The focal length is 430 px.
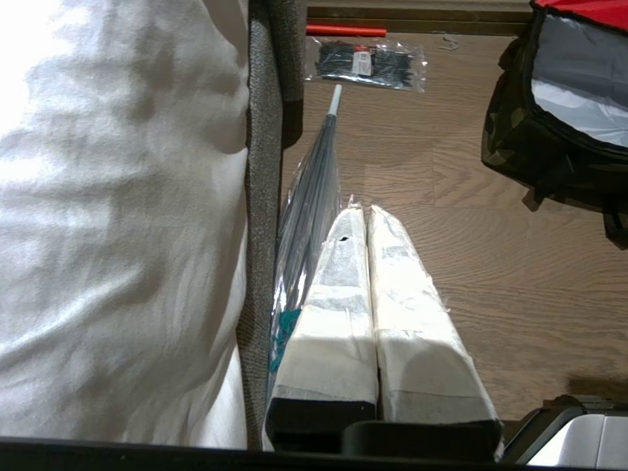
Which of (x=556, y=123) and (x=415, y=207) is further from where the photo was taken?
(x=415, y=207)

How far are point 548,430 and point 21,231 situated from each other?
1.499 ft

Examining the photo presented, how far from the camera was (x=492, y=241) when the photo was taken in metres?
0.712

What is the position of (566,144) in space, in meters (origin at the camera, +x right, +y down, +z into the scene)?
(0.362, -0.131, 0.600)

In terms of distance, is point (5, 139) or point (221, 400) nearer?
point (5, 139)

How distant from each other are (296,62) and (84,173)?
0.481m

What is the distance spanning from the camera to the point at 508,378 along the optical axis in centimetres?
64.6

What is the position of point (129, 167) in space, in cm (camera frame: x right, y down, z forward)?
(-7.8, -2.9, 18.2)

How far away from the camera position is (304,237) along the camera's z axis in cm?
67.8

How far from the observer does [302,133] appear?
0.783 meters

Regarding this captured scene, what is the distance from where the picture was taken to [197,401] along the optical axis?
0.279 metres

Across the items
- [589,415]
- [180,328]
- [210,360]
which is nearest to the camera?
[180,328]

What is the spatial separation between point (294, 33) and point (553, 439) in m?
0.530

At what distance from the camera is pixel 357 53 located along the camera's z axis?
0.831 m

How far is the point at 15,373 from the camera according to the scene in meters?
0.137

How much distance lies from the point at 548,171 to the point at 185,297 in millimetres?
640

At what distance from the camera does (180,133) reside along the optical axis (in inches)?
9.42

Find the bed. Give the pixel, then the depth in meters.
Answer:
(68, 228), 0.155 meters
